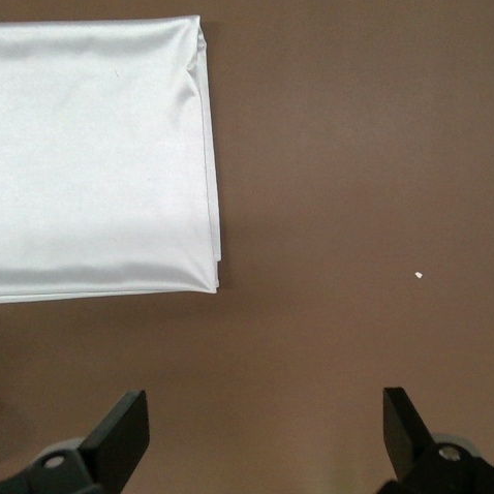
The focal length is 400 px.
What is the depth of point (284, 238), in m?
0.550
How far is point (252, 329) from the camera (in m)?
0.572
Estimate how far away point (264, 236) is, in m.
0.548
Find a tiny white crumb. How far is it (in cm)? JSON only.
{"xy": [418, 275], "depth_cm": 56.6}
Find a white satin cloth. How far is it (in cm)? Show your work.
Location: (84, 153)
Edges: (81, 23), (91, 295)
Size in the image = √((91 − 81)² + (295 − 23)²) = 272 px
True size ≈ 34.6 cm
Distance = focal length × true size / size in the image = 400 × 34.6 / 272 = 50.9 cm
